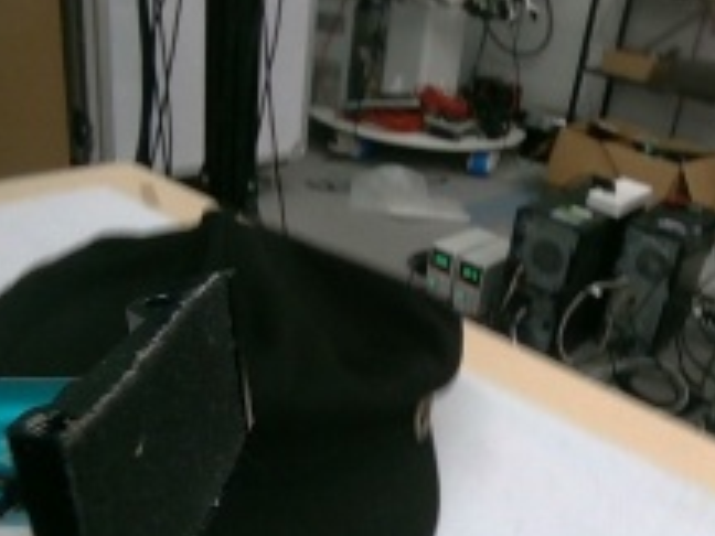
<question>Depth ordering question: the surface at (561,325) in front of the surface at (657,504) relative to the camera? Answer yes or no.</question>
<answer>no</answer>
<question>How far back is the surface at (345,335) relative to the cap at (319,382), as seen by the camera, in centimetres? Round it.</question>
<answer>6</answer>
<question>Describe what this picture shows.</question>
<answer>A black fabric cap lies on a white-topped table with light wooden edging, close to a dark gripper finger, with electronic equipment, cables and cardboard boxes in the cluttered room behind.</answer>
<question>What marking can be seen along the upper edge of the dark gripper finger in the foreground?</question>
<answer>The edge has a pale, scuffed line where it looks worn.</answer>
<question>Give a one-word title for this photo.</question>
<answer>Workshop</answer>
